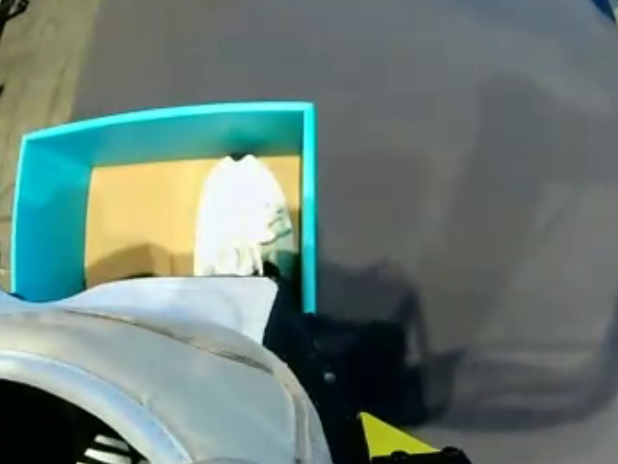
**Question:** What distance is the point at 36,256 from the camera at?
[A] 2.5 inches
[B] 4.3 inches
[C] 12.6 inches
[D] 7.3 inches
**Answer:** C

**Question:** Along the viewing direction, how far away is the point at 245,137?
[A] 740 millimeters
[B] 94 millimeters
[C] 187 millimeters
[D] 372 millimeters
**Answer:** D

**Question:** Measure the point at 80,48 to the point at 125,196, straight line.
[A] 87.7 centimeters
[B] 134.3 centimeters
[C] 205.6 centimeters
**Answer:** B

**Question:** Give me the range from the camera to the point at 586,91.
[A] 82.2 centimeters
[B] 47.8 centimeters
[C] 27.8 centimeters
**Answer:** B

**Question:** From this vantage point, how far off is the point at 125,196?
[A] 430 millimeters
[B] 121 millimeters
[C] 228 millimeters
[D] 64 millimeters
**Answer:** A

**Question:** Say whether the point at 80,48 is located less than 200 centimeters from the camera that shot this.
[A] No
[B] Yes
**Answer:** B

